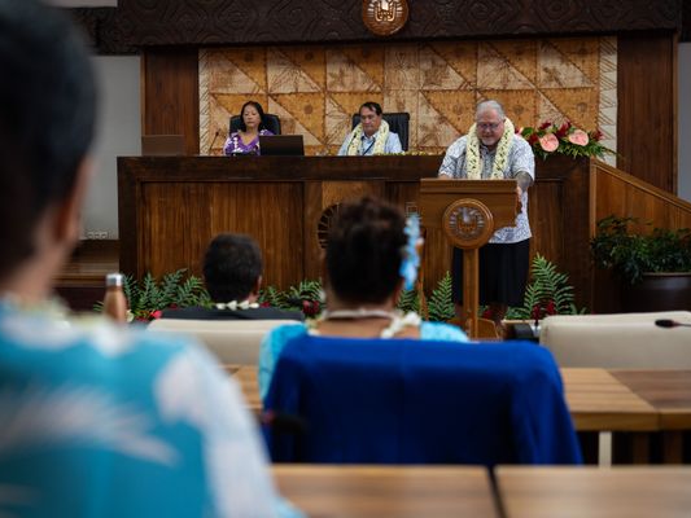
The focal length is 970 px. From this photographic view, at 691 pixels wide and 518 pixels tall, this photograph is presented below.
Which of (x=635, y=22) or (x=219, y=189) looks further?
(x=635, y=22)

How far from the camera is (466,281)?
171 inches

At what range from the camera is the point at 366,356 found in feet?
5.05

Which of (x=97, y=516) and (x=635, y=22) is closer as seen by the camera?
(x=97, y=516)

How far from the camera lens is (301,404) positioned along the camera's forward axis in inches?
61.6

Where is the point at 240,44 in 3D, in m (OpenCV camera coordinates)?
(-1.05, -2.16, 9.75)

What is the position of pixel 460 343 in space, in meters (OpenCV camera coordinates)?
(0.18, 0.14, 1.55)

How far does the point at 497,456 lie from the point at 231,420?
3.35 feet

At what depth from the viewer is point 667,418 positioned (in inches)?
68.9

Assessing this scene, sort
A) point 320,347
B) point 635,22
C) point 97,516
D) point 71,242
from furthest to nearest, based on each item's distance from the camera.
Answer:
point 635,22, point 320,347, point 71,242, point 97,516

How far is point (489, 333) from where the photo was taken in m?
4.83

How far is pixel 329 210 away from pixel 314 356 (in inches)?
191

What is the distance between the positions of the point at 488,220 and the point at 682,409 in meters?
2.66

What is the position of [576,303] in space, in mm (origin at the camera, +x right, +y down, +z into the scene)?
(1459, 283, 6154)

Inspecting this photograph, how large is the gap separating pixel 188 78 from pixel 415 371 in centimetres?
885

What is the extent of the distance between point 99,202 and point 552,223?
20.0 ft

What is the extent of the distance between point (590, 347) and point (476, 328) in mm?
1861

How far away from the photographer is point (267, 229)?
651cm

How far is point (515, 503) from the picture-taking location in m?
1.03

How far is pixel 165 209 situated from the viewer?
21.5ft

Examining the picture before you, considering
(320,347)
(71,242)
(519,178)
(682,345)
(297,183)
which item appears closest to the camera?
(71,242)

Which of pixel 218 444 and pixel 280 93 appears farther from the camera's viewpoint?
pixel 280 93

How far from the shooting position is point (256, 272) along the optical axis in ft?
10.0
